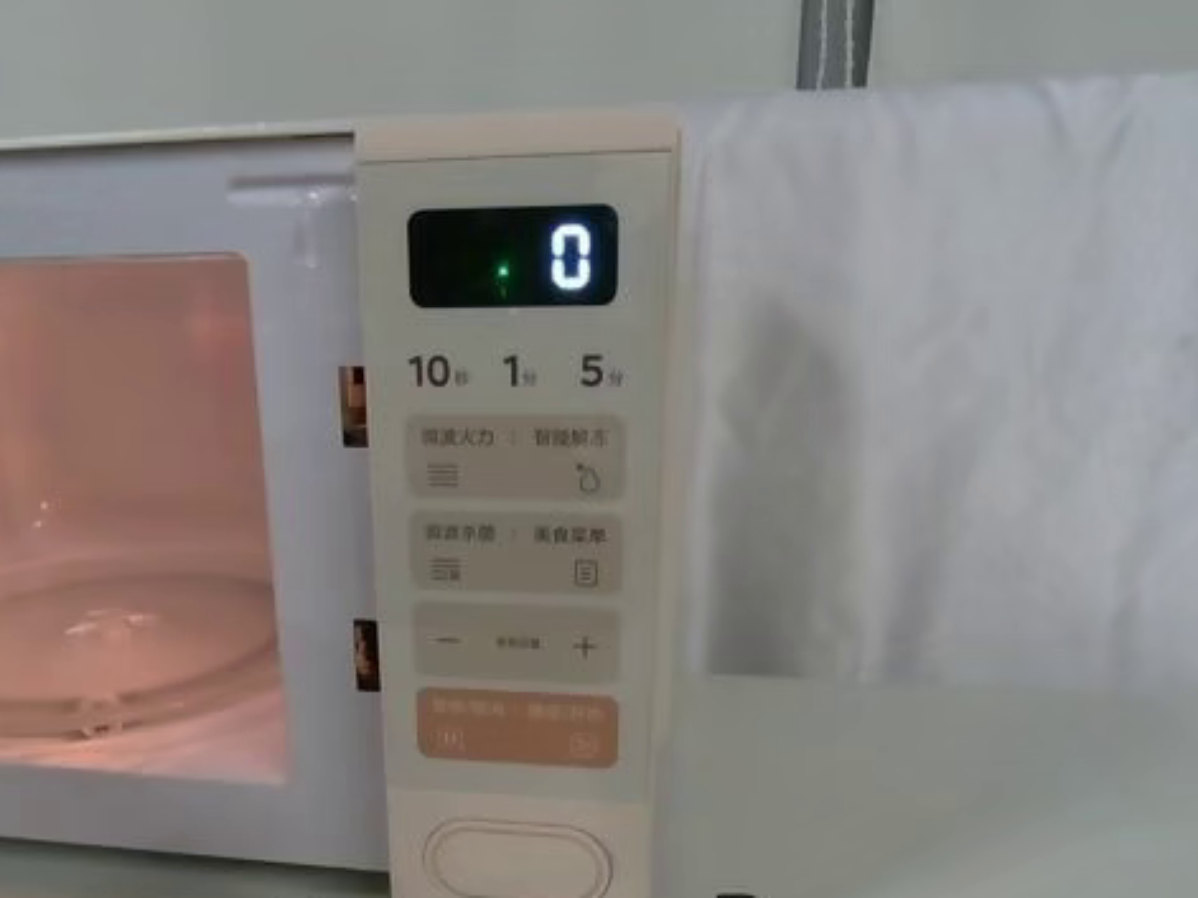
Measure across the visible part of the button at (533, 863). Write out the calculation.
Actual size ≈ 5.7 cm
Endpoints: (425, 856), (610, 869)
Size in the image = √((610 − 425)² + (869 − 856)²) = 185 px
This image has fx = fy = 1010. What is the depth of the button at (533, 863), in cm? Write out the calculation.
Distance = focal length × actual size / size in the image = 1010 × 5.7 / 185 = 31.1 cm
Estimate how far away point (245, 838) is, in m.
0.33
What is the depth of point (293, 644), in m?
0.30
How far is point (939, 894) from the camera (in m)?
0.35
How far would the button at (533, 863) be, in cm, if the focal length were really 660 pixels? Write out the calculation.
Distance = focal length × actual size / size in the image = 660 × 5.7 / 185 = 20.3 cm
